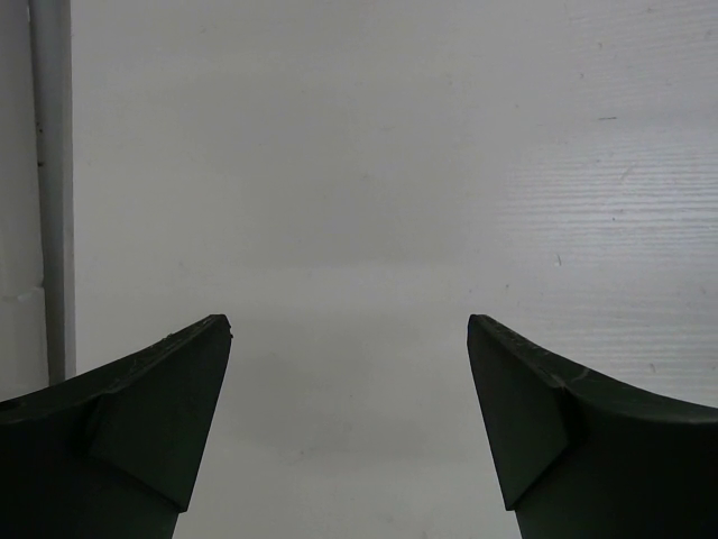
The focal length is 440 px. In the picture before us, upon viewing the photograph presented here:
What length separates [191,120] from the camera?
0.33m

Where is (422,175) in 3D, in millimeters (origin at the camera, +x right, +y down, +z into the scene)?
(39, -65, 285)

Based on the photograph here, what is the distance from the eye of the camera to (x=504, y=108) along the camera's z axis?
10.69 inches

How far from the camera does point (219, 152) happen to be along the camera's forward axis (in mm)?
321

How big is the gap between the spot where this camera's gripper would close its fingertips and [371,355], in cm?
14.9

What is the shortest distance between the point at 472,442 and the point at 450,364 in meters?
0.05

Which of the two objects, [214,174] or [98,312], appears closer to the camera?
[214,174]

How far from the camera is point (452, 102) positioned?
0.28 m

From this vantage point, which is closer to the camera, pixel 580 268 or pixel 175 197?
pixel 580 268

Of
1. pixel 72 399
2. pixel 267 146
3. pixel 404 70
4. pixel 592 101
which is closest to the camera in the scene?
pixel 72 399

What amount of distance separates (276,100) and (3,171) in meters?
0.28

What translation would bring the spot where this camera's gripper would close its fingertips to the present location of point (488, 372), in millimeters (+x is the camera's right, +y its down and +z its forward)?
(42, 11, -24)

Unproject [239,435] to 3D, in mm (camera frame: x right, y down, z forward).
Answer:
(-89, 116, 318)

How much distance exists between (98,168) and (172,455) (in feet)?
1.05

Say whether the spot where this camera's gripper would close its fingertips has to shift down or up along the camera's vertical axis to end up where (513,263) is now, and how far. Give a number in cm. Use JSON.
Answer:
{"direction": "up", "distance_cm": 2.4}

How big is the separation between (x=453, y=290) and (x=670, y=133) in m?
0.15

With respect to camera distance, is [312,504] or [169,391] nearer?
[169,391]

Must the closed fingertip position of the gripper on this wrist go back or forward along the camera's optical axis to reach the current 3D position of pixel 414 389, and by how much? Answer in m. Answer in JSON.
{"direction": "forward", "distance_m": 0.136}

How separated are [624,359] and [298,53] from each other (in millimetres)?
289

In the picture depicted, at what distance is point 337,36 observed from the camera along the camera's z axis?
298 millimetres

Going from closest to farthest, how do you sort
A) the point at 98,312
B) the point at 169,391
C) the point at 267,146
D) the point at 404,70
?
the point at 169,391
the point at 404,70
the point at 267,146
the point at 98,312

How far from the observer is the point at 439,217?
28.2cm

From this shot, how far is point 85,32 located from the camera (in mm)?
350

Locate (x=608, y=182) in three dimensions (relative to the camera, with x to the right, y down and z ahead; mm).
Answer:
(145, -55, 257)

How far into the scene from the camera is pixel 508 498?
10.9 centimetres

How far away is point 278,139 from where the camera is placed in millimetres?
309

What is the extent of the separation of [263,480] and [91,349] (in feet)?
0.57
